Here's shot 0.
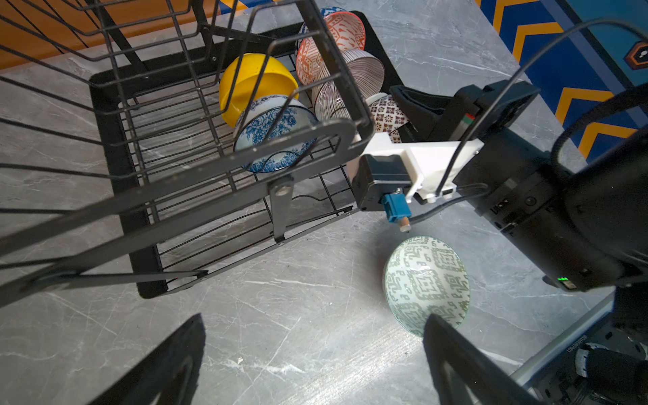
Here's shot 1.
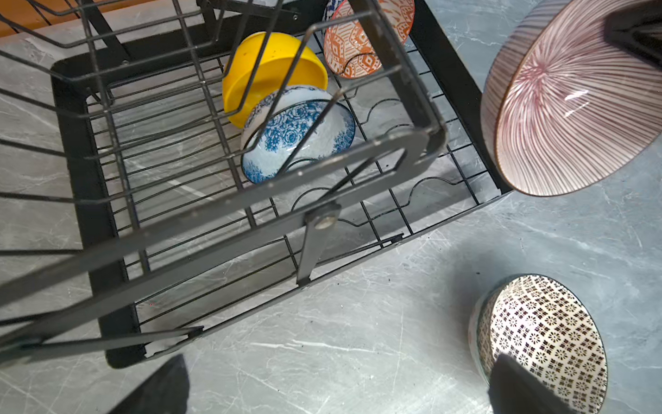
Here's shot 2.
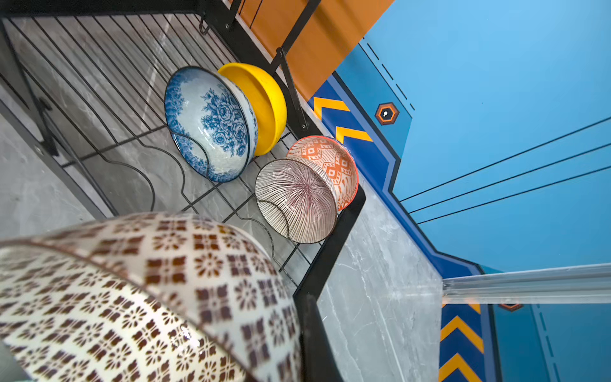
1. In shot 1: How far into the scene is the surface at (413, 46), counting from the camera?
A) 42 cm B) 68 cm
A)
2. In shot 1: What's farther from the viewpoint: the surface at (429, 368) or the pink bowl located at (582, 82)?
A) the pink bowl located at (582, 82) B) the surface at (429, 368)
B)
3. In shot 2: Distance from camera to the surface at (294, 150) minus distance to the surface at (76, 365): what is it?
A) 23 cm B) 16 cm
A)
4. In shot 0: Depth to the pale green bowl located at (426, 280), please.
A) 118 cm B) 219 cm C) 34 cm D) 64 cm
C)
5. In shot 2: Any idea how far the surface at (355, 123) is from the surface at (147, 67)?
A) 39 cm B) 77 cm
A)
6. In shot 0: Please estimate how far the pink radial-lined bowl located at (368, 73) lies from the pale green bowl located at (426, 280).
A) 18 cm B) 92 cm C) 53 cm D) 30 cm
D)
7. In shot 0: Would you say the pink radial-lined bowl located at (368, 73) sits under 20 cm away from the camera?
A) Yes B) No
B)
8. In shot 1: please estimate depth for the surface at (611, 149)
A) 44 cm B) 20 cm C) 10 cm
B)
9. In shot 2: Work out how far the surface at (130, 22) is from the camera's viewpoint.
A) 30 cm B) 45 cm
A)
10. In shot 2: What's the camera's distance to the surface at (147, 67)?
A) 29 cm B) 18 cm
A)
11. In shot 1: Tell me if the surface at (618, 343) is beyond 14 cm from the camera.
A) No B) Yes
B)
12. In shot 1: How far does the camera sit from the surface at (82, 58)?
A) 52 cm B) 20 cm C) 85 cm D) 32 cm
D)
